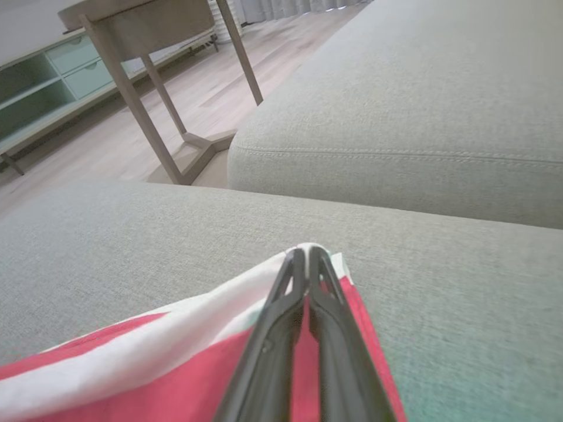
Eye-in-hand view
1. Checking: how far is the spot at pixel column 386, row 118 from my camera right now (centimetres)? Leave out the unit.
34.8
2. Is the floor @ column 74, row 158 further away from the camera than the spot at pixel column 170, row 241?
yes
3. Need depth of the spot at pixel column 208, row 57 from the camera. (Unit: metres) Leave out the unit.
2.749
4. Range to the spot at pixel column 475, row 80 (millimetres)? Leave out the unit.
340
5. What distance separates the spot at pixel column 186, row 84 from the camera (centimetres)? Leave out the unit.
223.0
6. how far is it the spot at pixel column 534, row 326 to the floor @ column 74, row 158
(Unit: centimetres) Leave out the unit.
203.8
